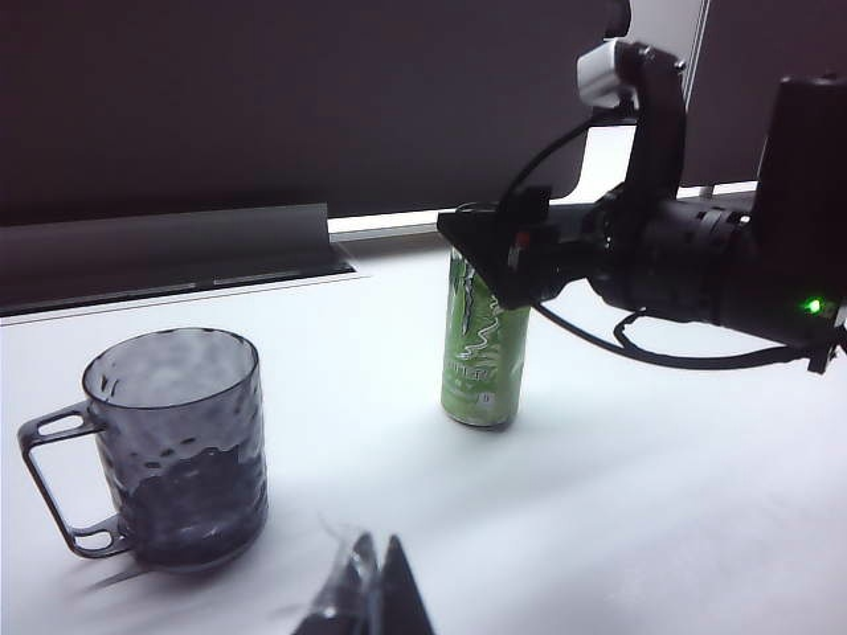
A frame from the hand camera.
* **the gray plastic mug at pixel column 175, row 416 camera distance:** 25.7 centimetres
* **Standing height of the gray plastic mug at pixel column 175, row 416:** 9.6 centimetres
